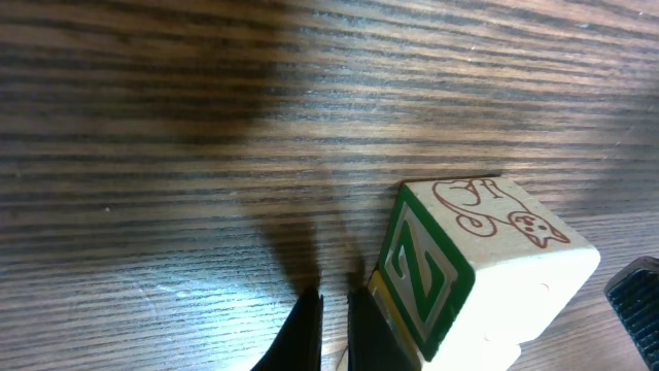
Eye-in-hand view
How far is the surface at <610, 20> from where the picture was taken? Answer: Approx. 7.0 cm.
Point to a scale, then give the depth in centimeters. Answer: Scale not found.
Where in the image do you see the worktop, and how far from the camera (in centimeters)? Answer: <154, 123>, 5.6 cm
